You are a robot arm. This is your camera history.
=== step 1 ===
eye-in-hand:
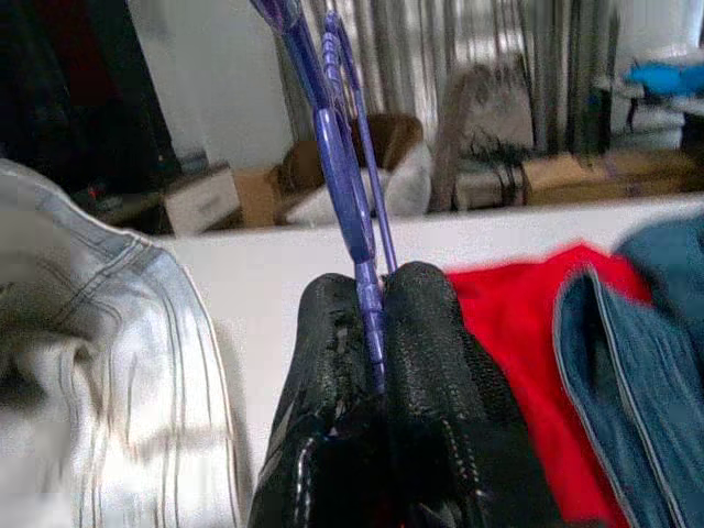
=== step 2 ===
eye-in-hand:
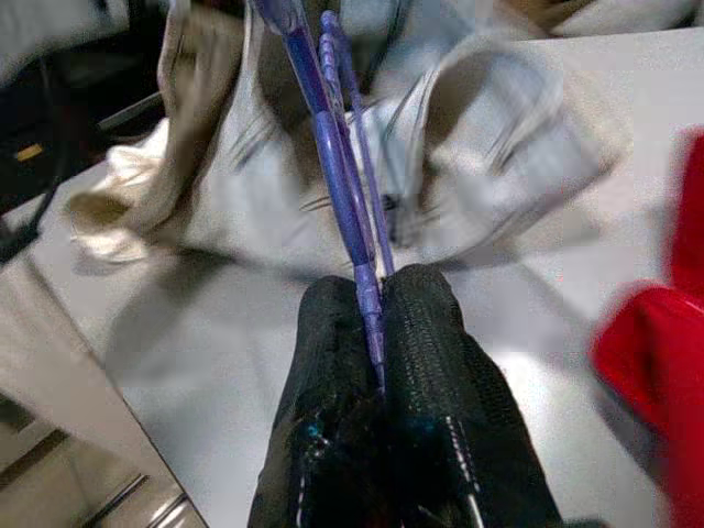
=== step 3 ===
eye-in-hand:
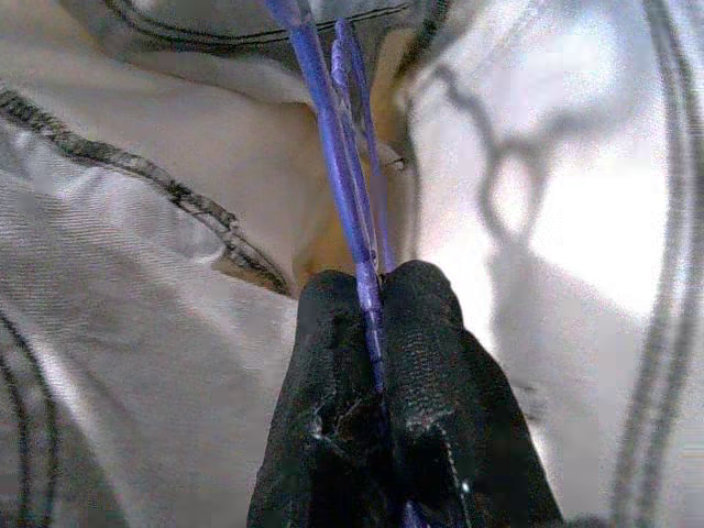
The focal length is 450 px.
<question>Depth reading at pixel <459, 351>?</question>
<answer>65 millimetres</answer>
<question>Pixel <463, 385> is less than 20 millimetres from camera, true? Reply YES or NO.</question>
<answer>NO</answer>
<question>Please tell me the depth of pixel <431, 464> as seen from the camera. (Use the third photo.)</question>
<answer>55 millimetres</answer>
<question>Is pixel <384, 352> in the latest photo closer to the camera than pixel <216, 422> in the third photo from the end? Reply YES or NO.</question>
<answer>YES</answer>
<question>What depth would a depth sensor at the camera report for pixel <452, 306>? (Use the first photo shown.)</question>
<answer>79 millimetres</answer>
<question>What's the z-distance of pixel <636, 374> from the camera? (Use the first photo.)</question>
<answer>192 millimetres</answer>
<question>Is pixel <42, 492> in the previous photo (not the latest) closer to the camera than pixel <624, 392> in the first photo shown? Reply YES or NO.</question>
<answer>NO</answer>
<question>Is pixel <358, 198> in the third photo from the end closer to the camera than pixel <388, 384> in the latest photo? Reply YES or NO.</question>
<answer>NO</answer>
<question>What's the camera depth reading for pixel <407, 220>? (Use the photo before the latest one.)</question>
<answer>278 millimetres</answer>
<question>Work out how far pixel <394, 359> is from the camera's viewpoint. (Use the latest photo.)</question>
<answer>65 millimetres</answer>
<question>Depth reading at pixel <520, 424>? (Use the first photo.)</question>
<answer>62 millimetres</answer>
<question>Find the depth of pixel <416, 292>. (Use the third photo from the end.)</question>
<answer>81 millimetres</answer>
